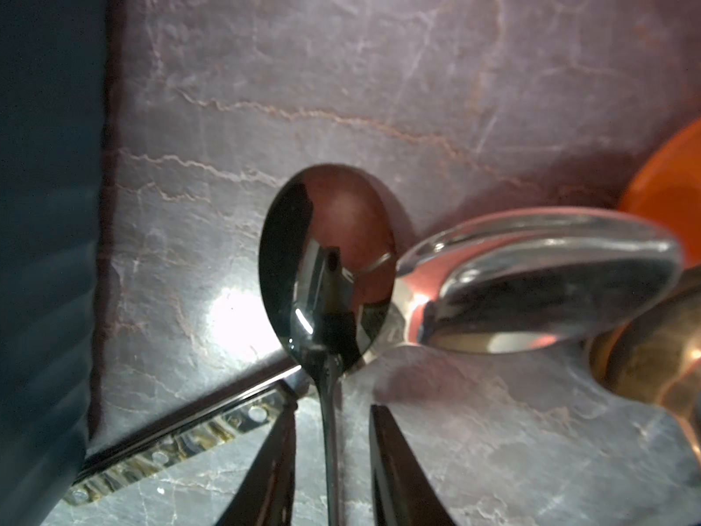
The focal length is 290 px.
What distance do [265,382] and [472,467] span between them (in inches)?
3.20

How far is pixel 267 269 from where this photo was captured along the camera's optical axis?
0.081 metres

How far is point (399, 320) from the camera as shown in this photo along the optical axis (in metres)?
0.082

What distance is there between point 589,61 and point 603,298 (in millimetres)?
54

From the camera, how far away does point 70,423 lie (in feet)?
0.334

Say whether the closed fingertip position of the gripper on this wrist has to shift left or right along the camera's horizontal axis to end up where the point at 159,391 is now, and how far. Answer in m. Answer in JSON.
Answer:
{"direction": "left", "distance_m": 0.067}

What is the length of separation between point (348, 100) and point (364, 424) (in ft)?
0.330

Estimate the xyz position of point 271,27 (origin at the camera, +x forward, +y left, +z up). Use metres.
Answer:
(0.075, 0.021, 0.057)

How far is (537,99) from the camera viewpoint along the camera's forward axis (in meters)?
0.078

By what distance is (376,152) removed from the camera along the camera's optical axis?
0.082 m

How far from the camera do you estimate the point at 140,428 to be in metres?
0.114

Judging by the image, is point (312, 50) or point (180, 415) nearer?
point (312, 50)

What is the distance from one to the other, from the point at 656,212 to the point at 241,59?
111mm

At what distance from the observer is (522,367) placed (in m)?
0.100

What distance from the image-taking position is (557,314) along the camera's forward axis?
78mm

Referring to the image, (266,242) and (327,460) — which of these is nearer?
(266,242)

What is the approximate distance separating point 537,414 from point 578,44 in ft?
0.337

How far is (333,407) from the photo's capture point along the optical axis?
90 mm

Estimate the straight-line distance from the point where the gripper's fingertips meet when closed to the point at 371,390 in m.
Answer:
0.017

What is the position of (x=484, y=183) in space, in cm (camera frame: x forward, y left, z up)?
(8.4, -3.7, 2.1)

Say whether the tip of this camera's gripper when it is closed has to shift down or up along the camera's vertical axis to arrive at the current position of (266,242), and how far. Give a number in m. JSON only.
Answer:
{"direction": "up", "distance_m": 0.055}

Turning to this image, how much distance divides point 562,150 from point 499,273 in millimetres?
37

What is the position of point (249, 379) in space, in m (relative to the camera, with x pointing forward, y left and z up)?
(0.105, 0.037, -0.039)

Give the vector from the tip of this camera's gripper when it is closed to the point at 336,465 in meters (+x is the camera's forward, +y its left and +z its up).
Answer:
(0.011, 0.000, -0.019)

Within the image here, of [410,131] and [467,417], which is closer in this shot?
[410,131]
